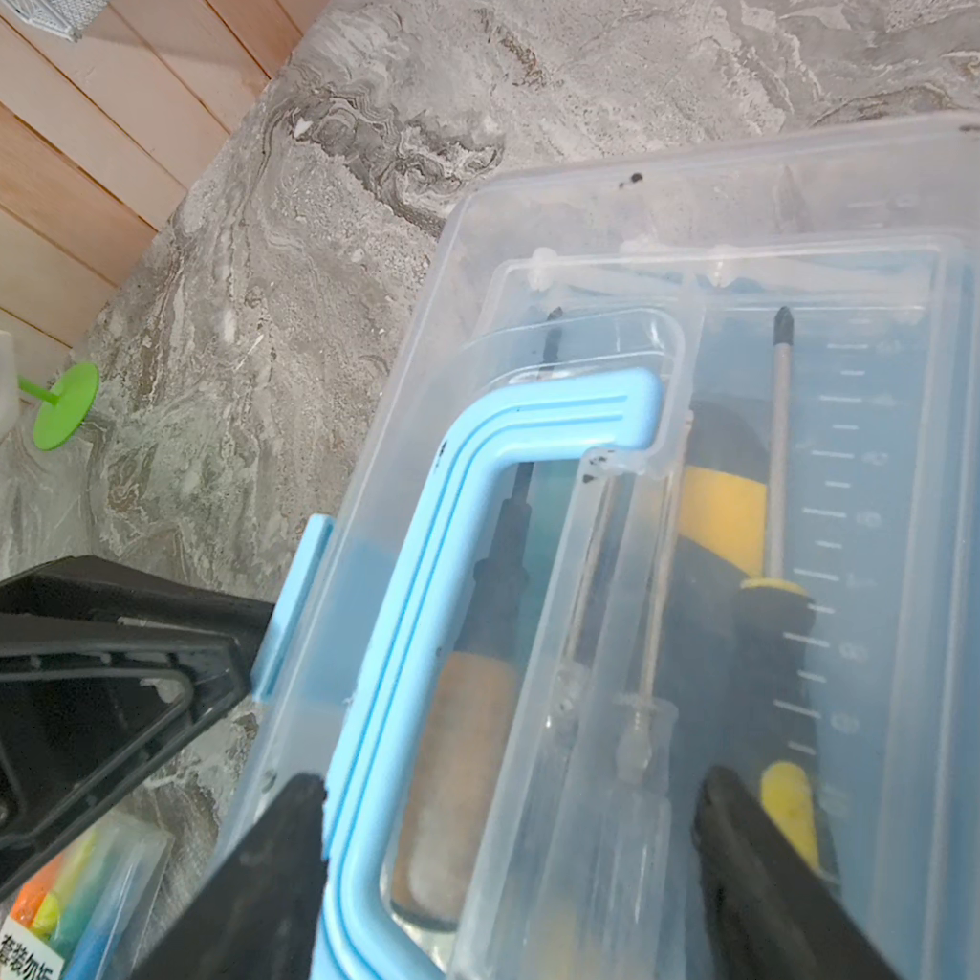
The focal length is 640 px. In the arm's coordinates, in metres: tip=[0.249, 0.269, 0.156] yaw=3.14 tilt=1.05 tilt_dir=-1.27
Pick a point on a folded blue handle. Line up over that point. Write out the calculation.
Folded blue handle: at (428, 575)
Spot straight below the gripper: (706, 810)
Error right in the image ≈ -0.027 m
Error up in the image ≈ 0.042 m
Image right, in the arm's axes = (cos(yaw), sin(yaw)) = (cos(3.14), sin(3.14)) = (-1.000, 0.002)
Image up, in the arm's axes = (-sin(yaw), cos(yaw)) = (-0.002, -1.000)
Move = error right × image right + error up × image up = -0.027 × (-1.000, 0.002) + 0.042 × (-0.002, -1.000) = (0.027, -0.042) m
Goal = tip + move = (0.249, 0.269) + (0.027, -0.042) = (0.276, 0.227) m
Length of the move = √(0.027² + (-0.042)²) = 0.050 m
Lined up to begin with (within 0.02 m)? 0.050 ≥ 0.02, so no
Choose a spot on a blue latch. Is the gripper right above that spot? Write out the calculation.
Blue latch: at (294, 594)
Spot straight below the gripper: (706, 810)
Error right in the image ≈ -0.082 m
Error up in the image ≈ 0.051 m
Image right, in the arm's axes = (cos(yaw), sin(yaw)) = (cos(3.14), sin(3.14)) = (-1.000, 0.002)
Image up, in the arm's axes = (-sin(yaw), cos(yaw)) = (-0.002, -1.000)
Move = error right × image right + error up × image up = -0.082 × (-1.000, 0.002) + 0.051 × (-0.002, -1.000) = (0.082, -0.051) m
Goal = tip + move = (0.249, 0.269) + (0.082, -0.051) = (0.331, 0.218) m
Length of the move = √(0.082² + (-0.051)²) = 0.097 m
Lined up (within 0.02 m)? 0.097 ≥ 0.02, so no
